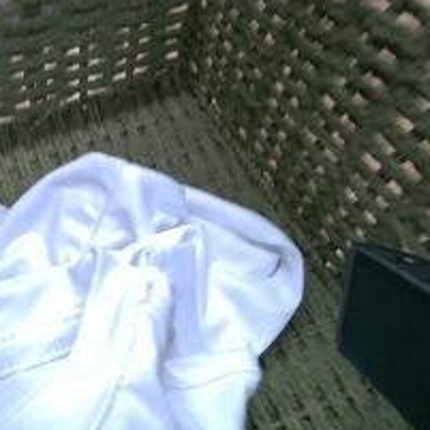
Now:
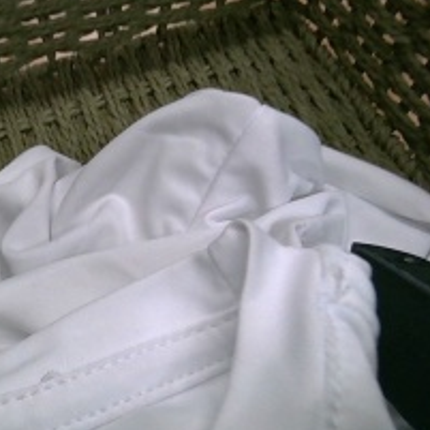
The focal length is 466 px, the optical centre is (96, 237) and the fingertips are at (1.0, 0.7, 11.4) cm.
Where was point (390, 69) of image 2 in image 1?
[253, 125]
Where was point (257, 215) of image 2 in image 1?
[128, 245]
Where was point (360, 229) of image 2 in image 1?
[219, 251]
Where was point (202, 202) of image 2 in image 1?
[92, 236]
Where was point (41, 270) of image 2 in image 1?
out of view
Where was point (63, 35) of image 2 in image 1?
[0, 105]
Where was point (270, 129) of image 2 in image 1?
[134, 182]
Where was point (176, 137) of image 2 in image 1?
[70, 190]
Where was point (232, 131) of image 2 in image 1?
[108, 184]
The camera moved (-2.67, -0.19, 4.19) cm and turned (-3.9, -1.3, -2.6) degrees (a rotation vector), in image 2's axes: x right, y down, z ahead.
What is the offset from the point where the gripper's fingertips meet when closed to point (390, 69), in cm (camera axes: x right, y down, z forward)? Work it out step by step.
In image 1: (253, 125)
Lens distortion: small
Corrected for the turn = (253, 125) rotated by (3.9, 1.3, 2.6) degrees = (274, 98)
Parallax in x = 274 − 390 = -116 px
Pixels from centre = 274 − 96 = 178 px
Depth = (focal length × move right − pixels from centre × move ahead) ÷ parallax = (466 × (-2.67) − 178 × 4.19) ÷ (-116) = (-1244.22 − 745.82) ÷ (-116) = -1990.04 ÷ (-116) = 17.2 cm
Right of the camera ≈ 11.0 cm
Down from the camera ≈ -6.3 cm
From the fingertips = (right, down, depth) − fingertips = (11.0, -6.3, 17.2) − (1.0, 0.7, 11.4) = (10.0, -7.0, 5.8) cm
Between the fingers? no
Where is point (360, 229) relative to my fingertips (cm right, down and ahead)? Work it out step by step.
In image 1: (219, 251)
Lens distortion: small
Corrected for the turn = (219, 251) rotated by (3.9, 1.3, 2.6) degrees = (230, 225)
Parallax in x = 230 − 360 = -130 px
Pixels from centre = 230 − 96 = 134 px
Depth = (focal length × move right − pixels from centre × move ahead) ÷ parallax = (466 × (-2.67) − 134 × 4.19) ÷ (-130) = (-1244.22 − 561.46) ÷ (-130) = -1805.68 ÷ (-130) = 13.9 cm
Right of the camera = (x − centre x) × depth ÷ focal length = (360 − 96) × 13.9 ÷ 466 = 7.9 cm
Down from the camera = (y − centre y) × depth ÷ focal length = (229 − 237) × 13.9 ÷ 466 = -0.2 cm
From the fingertips = (right, down, depth) − fingertips = (7.9, -0.2, 13.9) − (1.0, 0.7, 11.4) = (6.9, -0.9, 2.5) cm
Between the fingers? no
